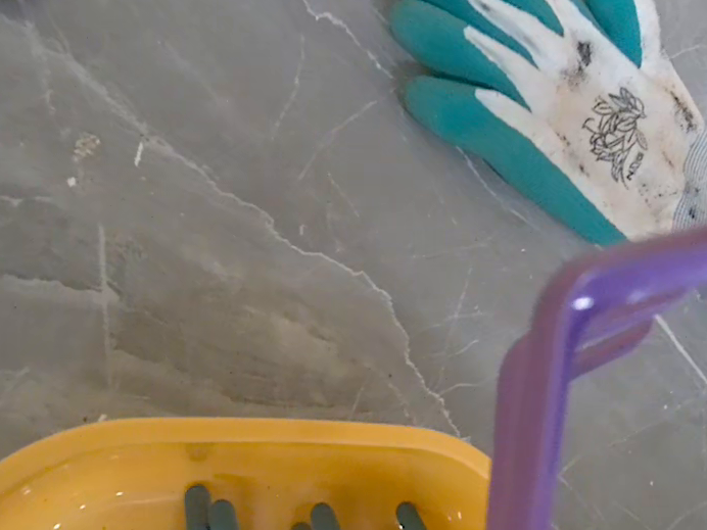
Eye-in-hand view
(1) depth of the spot at pixel column 0, row 102
Answer in a sentence.
Solution: It's about 24.5 cm away.
(2) What is the distance between the spot at pixel column 76, row 312 and the spot at pixel column 256, row 360, measured point to point? Tell me briefly.
Solution: Around 5.8 cm.
(3) Give me the range from the camera to the spot at pixel column 462, row 374. Tell me briefly.
Solution: Close to 27.1 cm.
(4) What's the camera depth reading for the spot at pixel column 76, row 312? Tell me briefly.
Solution: Close to 23.4 cm.
(5) Could you check if the spot at pixel column 302, row 407 is closer to the camera than 30 cm? Return a boolean.
Solution: true
(6) What's the length of the vector from the spot at pixel column 0, row 102 to the spot at pixel column 356, row 314? Tell me briefly.
Solution: approx 13.0 cm
(7) Based on this photo, what's the distance between the spot at pixel column 302, row 407 and the spot at pixel column 335, row 251? Tell me briefly.
Solution: About 5.8 cm, straight-line.
